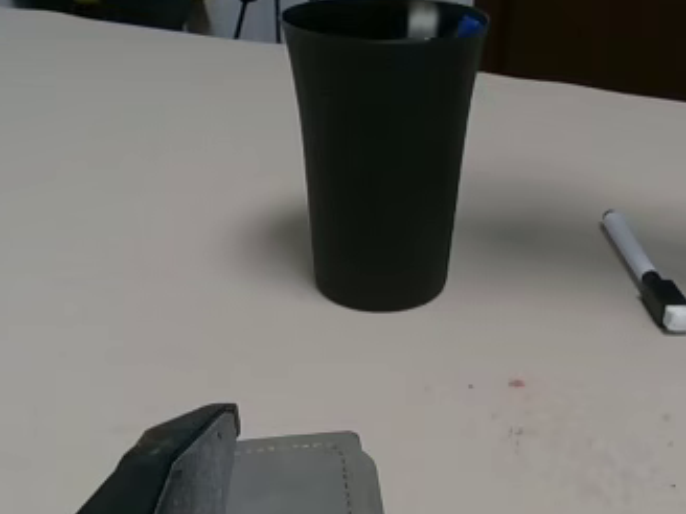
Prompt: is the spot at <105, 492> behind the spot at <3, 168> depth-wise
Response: No

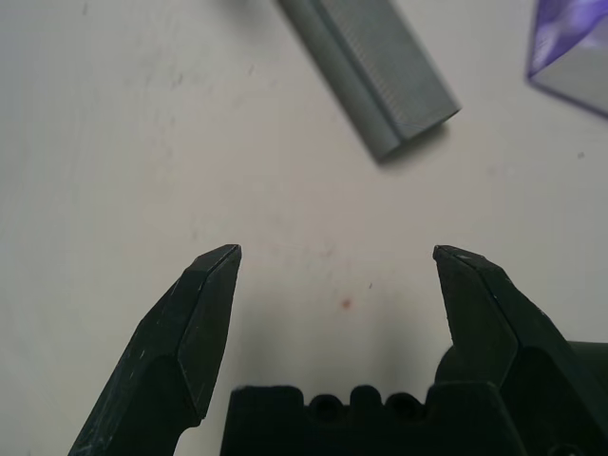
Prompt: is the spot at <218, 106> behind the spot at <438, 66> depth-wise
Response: No

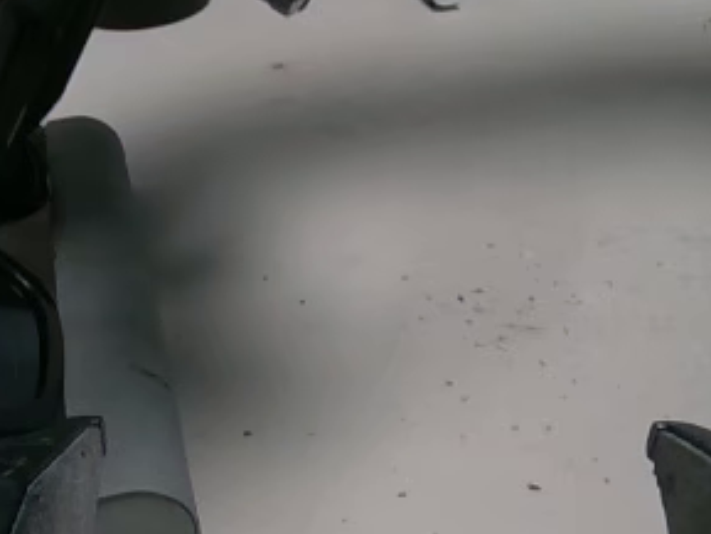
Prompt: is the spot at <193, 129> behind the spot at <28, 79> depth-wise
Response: Yes

